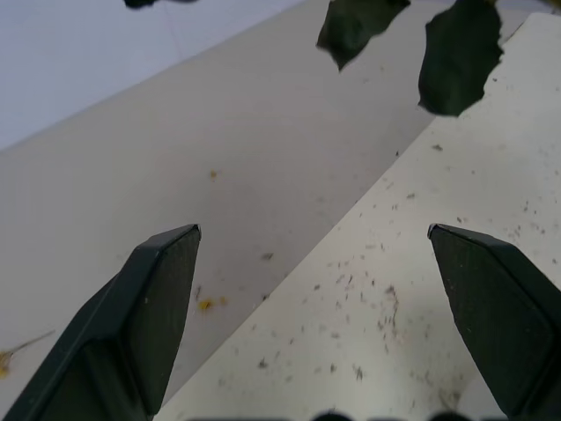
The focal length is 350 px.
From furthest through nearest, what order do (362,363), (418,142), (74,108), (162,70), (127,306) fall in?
(162,70)
(74,108)
(418,142)
(362,363)
(127,306)

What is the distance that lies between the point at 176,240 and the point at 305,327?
0.165 m

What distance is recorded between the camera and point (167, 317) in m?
0.077

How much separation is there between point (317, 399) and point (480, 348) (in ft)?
0.477

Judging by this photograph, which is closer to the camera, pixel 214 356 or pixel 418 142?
pixel 214 356

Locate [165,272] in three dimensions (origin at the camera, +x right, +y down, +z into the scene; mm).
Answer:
(-25, 14, 76)

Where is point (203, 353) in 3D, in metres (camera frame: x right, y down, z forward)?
(-0.050, 0.094, 0.226)

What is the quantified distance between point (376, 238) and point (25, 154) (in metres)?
0.422

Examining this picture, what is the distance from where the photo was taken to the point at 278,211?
1.010ft

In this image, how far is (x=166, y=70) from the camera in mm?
549

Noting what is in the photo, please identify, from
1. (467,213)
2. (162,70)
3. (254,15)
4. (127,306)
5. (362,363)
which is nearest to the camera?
(127,306)

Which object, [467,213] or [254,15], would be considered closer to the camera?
[467,213]

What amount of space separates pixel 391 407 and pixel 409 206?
16.2 cm

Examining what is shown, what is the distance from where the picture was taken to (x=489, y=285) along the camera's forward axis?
76mm

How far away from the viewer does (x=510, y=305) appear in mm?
69

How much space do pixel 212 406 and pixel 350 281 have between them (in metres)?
0.121

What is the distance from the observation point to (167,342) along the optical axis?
0.251 ft

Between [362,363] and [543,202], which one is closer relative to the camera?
[362,363]

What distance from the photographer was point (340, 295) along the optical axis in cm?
24.3

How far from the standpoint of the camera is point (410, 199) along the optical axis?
0.990 ft

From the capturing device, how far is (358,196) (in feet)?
1.019

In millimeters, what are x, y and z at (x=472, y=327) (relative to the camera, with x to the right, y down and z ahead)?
(46, 28, 83)

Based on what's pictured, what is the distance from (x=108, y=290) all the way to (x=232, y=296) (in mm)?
191
